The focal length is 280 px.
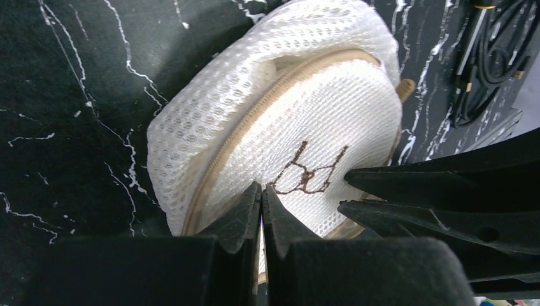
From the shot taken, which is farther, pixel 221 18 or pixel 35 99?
pixel 221 18

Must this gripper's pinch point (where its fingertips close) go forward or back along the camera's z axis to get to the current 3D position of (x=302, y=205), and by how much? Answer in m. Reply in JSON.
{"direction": "forward", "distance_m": 0.033}

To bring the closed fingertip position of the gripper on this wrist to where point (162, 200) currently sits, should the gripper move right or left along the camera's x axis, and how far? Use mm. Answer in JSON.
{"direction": "left", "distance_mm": 42}

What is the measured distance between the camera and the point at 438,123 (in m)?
0.314

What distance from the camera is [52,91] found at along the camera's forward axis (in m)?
0.094

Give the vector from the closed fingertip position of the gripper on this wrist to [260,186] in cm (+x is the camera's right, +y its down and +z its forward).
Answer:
(0.0, -0.3, -1.8)

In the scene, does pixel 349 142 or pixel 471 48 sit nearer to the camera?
pixel 349 142

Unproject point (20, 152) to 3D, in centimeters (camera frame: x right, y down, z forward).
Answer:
(-8.7, -0.1, 9.6)

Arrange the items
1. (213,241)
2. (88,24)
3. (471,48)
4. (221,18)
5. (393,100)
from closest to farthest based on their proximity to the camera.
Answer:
(213,241)
(88,24)
(221,18)
(393,100)
(471,48)

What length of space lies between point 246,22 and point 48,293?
0.396 feet

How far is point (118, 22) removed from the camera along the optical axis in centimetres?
9.6

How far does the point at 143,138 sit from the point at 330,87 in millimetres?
86

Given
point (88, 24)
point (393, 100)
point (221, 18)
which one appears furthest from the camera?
point (393, 100)

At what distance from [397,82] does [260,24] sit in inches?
4.61

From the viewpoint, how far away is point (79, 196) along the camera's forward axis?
0.377 feet

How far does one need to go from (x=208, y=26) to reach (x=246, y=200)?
0.074 m

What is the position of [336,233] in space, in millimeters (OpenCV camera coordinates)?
(58, 63, 224)

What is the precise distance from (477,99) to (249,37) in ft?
1.220

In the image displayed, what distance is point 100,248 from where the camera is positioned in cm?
3.3

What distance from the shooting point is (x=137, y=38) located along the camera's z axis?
0.101 m

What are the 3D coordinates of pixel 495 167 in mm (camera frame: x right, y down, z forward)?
(128, 6, 150)

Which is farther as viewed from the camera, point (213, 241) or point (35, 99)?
point (35, 99)

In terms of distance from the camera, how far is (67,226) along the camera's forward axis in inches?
4.65

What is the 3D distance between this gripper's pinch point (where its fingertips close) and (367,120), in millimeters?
77

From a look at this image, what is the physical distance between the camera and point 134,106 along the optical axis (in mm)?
112

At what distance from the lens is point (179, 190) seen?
0.113 meters

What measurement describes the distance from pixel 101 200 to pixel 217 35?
89 millimetres
